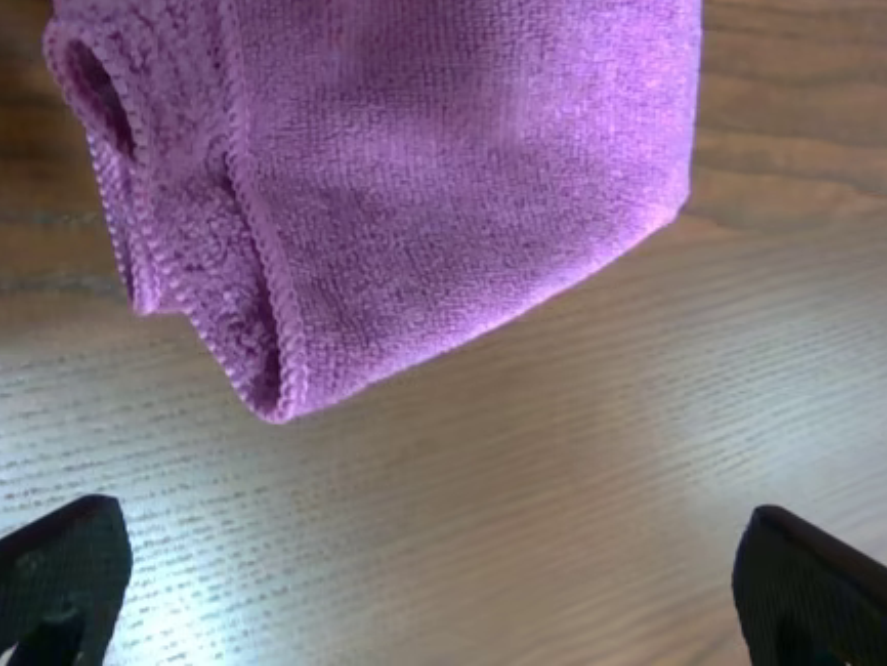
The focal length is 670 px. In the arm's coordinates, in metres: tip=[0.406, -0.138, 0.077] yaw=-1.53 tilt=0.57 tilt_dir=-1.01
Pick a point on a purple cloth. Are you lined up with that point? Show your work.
Purple cloth: pixel (384, 103)
Where the gripper would land: (258, 375)
Gap right in the picture ≈ 0.018 m
Gap up in the picture ≈ 0.065 m
Picture right, in the arm's axes = (cos(yaw), sin(yaw)) = (cos(-1.53), sin(-1.53)) = (0.041, -0.999)
Picture up, in the arm's axes = (-sin(yaw), cos(yaw)) = (0.999, 0.041)
Move = gap right * picture right + gap up * picture up = 0.018 * (0.041, -0.999) + 0.065 * (0.999, 0.041) = (0.066, -0.015) m
New position = tip + move = (0.406, -0.138) + (0.066, -0.015) = (0.472, -0.153) m
Distance to move = sqrt(0.066^2 + (-0.015)^2) = 0.068 m
Lined up (within 0.02 m)? 0.068 >= 0.02, so no
